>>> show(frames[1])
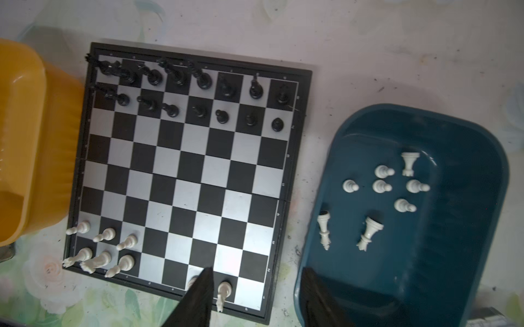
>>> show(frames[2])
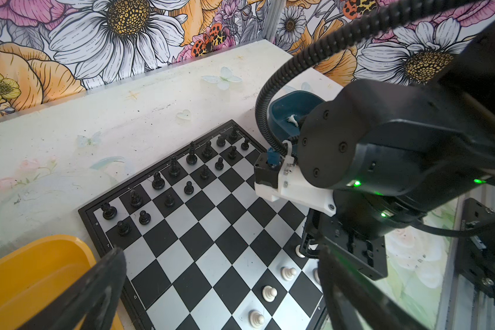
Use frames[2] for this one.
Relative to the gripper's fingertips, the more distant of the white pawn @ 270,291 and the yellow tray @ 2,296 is the yellow tray.
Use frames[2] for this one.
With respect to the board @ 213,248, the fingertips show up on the right side of the frame.
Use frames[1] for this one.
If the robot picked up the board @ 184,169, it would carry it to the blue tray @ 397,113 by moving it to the right in the frame.
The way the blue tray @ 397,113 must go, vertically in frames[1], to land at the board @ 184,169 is down.
